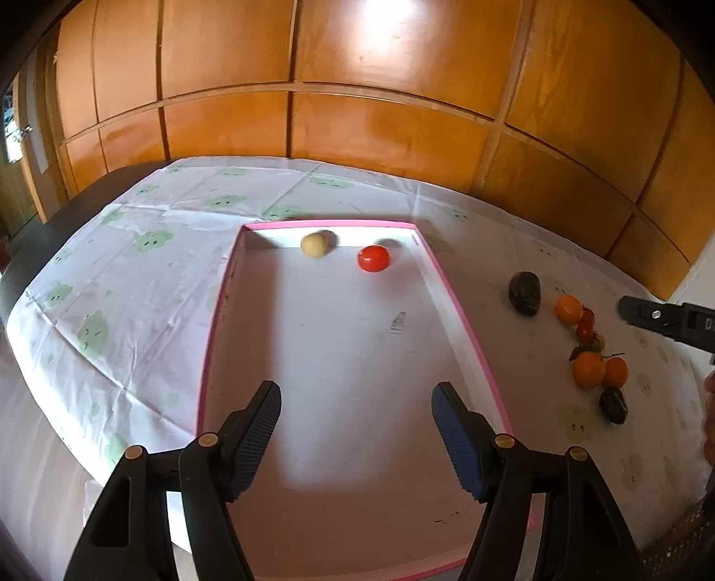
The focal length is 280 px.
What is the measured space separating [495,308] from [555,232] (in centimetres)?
38.3

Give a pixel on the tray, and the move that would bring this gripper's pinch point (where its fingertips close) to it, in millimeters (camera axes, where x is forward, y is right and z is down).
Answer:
(424, 320), offset (108, 62, -26)

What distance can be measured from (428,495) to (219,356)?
0.17m

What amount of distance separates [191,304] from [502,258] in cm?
38.3

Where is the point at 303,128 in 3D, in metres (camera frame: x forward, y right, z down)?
(0.452, -0.102, -0.362)

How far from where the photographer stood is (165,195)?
0.36 metres

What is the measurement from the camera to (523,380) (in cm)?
21.5

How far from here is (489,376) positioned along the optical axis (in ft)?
0.57

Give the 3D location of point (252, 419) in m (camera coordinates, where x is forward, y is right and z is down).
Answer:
(0.082, -0.034, 0.036)

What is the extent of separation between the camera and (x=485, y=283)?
0.30 meters

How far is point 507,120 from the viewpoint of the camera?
1.134 feet

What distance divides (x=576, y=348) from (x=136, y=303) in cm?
47.2

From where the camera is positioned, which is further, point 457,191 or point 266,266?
point 457,191

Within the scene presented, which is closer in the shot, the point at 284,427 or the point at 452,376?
the point at 284,427

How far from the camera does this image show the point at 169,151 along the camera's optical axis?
0.52 m

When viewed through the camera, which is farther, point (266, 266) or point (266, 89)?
point (266, 89)

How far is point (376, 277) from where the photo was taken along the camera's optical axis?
10.49 inches

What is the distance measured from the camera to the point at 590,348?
214 mm
